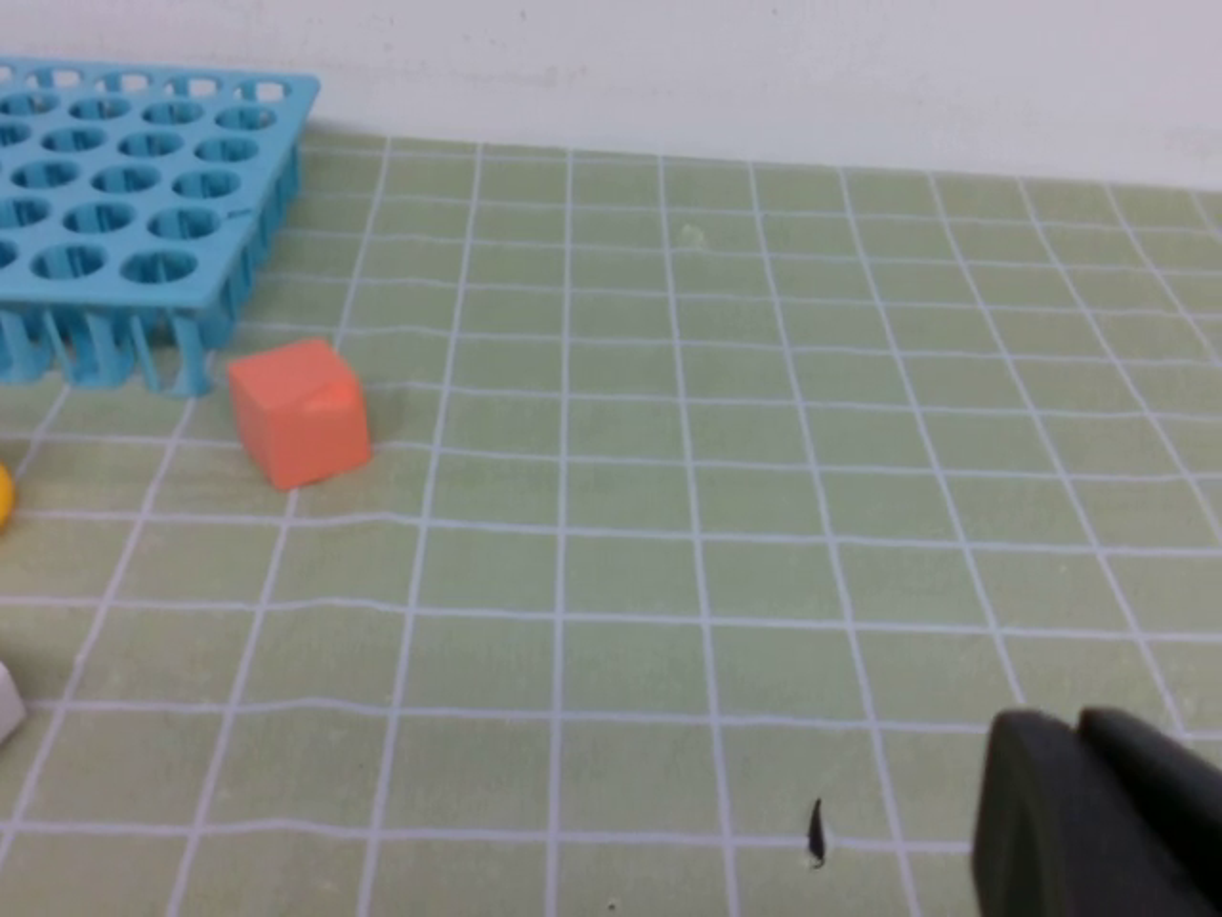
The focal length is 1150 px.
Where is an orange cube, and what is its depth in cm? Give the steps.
Position in the image: (300, 411)
Opposite edges: (281, 346), (320, 480)
Apparent size = √((320 − 281)² + (480 − 346)²) = 140 px
Actual size ≈ 4.8 cm
Depth = focal length × actual size / apparent size = 1150 × 4.8 / 140 = 39.4 cm
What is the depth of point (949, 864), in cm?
31.4
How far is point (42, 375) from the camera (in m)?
0.443
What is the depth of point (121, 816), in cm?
30.6
